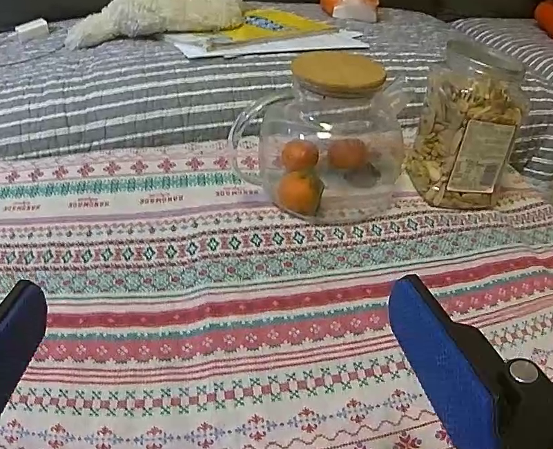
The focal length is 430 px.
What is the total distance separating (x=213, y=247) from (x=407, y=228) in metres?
0.173

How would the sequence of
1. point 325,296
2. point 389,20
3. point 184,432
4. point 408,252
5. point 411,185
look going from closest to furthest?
point 184,432
point 325,296
point 408,252
point 411,185
point 389,20

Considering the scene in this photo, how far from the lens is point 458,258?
34.6 centimetres

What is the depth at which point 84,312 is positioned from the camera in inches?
11.24

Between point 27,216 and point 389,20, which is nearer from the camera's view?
point 27,216

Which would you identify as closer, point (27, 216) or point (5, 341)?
point (5, 341)

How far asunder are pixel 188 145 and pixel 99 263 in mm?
181

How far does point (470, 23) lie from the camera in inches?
35.51

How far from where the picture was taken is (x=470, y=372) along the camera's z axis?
3.05 inches

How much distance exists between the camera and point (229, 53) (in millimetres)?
511

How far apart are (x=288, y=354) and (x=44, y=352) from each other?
0.166 m

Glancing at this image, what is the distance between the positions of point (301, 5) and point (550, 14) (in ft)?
2.173

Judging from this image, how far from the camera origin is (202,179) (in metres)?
0.414

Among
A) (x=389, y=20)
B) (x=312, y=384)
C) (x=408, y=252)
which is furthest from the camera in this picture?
(x=389, y=20)

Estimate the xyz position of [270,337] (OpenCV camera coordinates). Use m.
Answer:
(-0.003, 0.077, 0.282)

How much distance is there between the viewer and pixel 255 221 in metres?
0.374

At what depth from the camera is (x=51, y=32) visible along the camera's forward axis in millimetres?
691

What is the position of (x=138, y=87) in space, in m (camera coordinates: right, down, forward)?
(-0.161, -0.160, 0.462)

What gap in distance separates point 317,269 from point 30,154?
1.147ft

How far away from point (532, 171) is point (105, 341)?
0.671 metres

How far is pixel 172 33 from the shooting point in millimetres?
600

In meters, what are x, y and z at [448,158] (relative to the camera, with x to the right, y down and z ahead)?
(0.165, -0.058, 0.380)

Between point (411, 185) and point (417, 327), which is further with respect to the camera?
point (411, 185)
